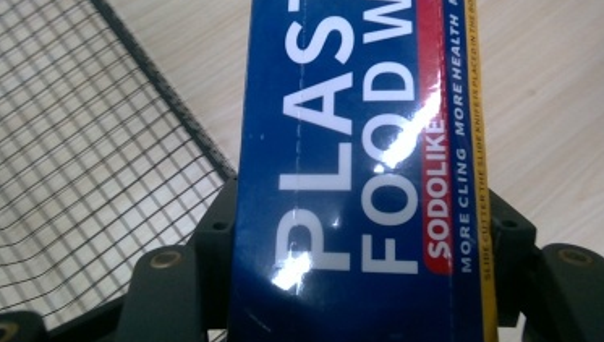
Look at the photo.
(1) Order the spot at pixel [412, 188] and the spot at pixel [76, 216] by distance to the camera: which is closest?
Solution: The spot at pixel [412, 188].
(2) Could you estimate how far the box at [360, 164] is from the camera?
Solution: 6.9 cm.
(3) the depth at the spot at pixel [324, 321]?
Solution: 6.6 cm.
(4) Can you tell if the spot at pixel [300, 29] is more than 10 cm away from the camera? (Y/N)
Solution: N.
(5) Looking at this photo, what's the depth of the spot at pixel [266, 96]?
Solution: 7.5 cm.
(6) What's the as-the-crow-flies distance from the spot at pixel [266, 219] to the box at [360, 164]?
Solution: 2.2 cm.
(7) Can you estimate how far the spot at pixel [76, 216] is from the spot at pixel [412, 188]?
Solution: 25.0 cm.
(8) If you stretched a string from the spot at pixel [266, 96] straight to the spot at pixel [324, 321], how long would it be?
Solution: 4.7 cm.
